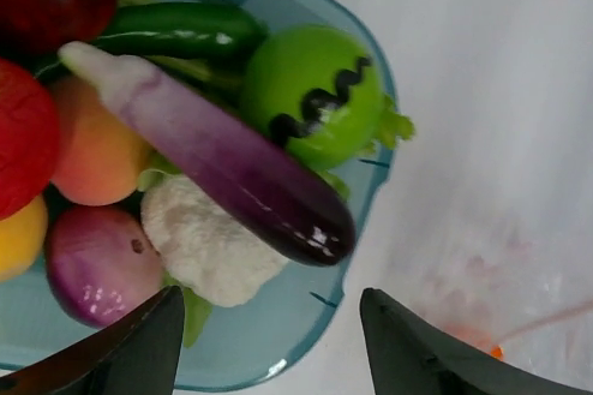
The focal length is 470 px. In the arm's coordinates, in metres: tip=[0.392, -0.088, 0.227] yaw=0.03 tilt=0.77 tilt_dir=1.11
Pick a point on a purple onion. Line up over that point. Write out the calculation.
Purple onion: at (100, 265)
Going straight down, the gripper lands at: (174, 226)
Error right in the image ≈ -0.043 m
Error up in the image ≈ -0.020 m
Image right, in the arm's axes = (cos(yaw), sin(yaw)) = (cos(0.03), sin(0.03)) = (1.000, 0.030)
Image up, in the arm's axes = (-sin(yaw), cos(yaw)) = (-0.030, 1.000)
Move = error right · image right + error up · image up = -0.043 · (1.000, 0.030) + (-0.020) · (-0.030, 1.000) = (-0.042, -0.021) m
New position = tip + move = (0.392, -0.088) + (-0.042, -0.021) = (0.350, -0.109) m
Distance to move = √((-0.042)² + (-0.021)²) = 0.047 m
Lined up already (within 0.02 m)? 0.047 ≥ 0.02, so no
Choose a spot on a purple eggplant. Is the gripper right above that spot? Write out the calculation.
Purple eggplant: at (221, 157)
Going straight down, the gripper lands at: (174, 226)
Error right in the image ≈ 0.012 m
Error up in the image ≈ 0.043 m
Image right, in the arm's axes = (cos(yaw), sin(yaw)) = (cos(0.03), sin(0.03)) = (1.000, 0.030)
Image up, in the arm's axes = (-sin(yaw), cos(yaw)) = (-0.030, 1.000)
Move = error right · image right + error up · image up = 0.012 · (1.000, 0.030) + 0.043 · (-0.030, 1.000) = (0.011, 0.043) m
New position = tip + move = (0.392, -0.088) + (0.011, 0.043) = (0.403, -0.045) m
Distance to move = √(0.011² + 0.043²) = 0.044 m
Lined up (within 0.02 m)? 0.044 ≥ 0.02, so no
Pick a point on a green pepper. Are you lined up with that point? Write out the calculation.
Green pepper: at (198, 31)
Going straight down, the gripper lands at: (174, 226)
Error right in the image ≈ 0.017 m
Error up in the image ≈ 0.112 m
Image right, in the arm's axes = (cos(yaw), sin(yaw)) = (cos(0.03), sin(0.03)) = (1.000, 0.030)
Image up, in the arm's axes = (-sin(yaw), cos(yaw)) = (-0.030, 1.000)
Move = error right · image right + error up · image up = 0.017 · (1.000, 0.030) + 0.112 · (-0.030, 1.000) = (0.014, 0.113) m
New position = tip + move = (0.392, -0.088) + (0.014, 0.113) = (0.406, 0.025) m
Distance to move = √(0.014² + 0.113²) = 0.114 m
Lined up (within 0.02 m)? 0.114 ≥ 0.02, so no
